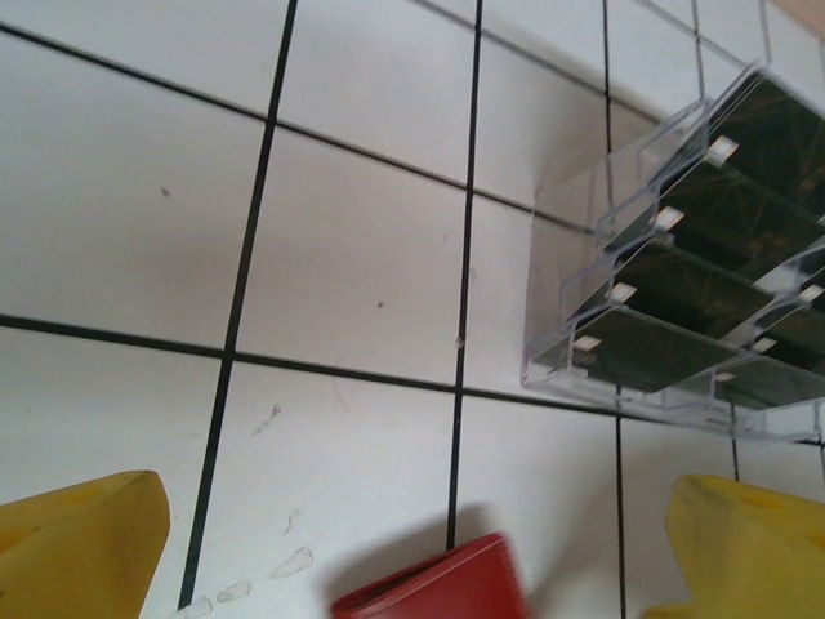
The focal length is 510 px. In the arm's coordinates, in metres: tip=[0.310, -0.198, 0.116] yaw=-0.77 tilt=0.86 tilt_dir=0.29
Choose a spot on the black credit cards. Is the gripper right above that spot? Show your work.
Black credit cards: pixel (704, 277)
Where the gripper would land: (272, 473)
Gap right in the image ≈ 0.161 m
Gap up in the image ≈ 0.080 m
Image right, in the arm's axes = (cos(yaw), sin(yaw)) = (cos(-0.77), sin(-0.77)) = (0.718, -0.696)
Image up, in the arm's axes = (-sin(yaw), cos(yaw)) = (0.696, 0.718)
Move = gap right * image right + gap up * image up = 0.161 * (0.718, -0.696) + 0.080 * (0.696, 0.718) = (0.171, -0.055) m
New position = tip + move = (0.310, -0.198) + (0.171, -0.055) = (0.481, -0.253) m
Length of the move = sqrt(0.171^2 + (-0.055)^2) = 0.180 m
Lined up (within 0.02 m)? 0.180 >= 0.02, so no
